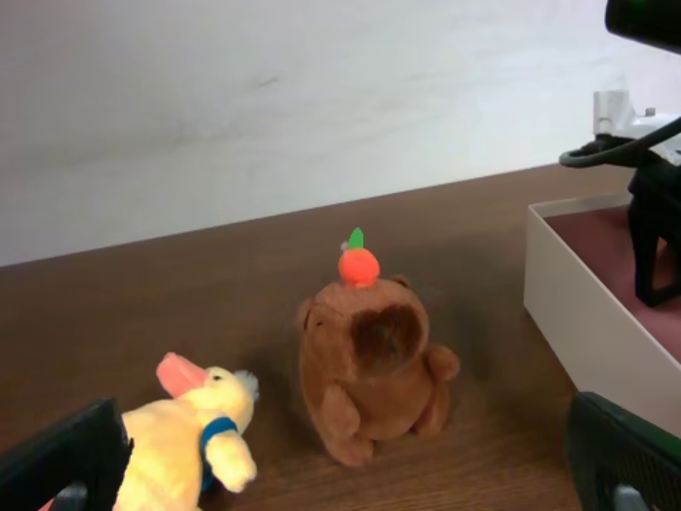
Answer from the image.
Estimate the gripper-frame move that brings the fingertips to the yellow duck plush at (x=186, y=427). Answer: Move 9.3cm left, 13.0cm down and 12.1cm forward.
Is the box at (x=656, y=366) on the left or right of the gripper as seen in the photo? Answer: Should be right.
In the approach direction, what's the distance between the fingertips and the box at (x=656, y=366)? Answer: Approx. 9.7cm.
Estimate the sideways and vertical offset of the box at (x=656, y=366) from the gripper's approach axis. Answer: Go 14.2cm right and 6.6cm down.
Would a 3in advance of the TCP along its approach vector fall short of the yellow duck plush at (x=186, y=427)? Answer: yes
